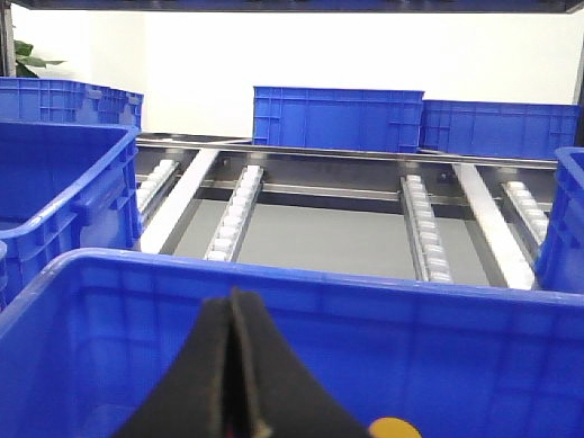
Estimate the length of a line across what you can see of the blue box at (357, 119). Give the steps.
True size ~ 41.8 cm
Edge pixels: (255, 117), (420, 121)
Size in pixels = sqrt((420 - 255)**2 + (121 - 117)**2) = 165 px
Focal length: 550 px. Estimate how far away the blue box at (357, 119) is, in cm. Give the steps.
Depth = focal length * true size / size in pixels = 550 * 41.8 / 165 = 139.3 cm
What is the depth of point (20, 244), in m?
0.494
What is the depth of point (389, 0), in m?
1.914
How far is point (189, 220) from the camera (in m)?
0.900
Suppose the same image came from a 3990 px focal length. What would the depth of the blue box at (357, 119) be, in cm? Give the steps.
Depth = focal length * true size / size in pixels = 3990 * 41.8 / 165 = 1010.8 cm
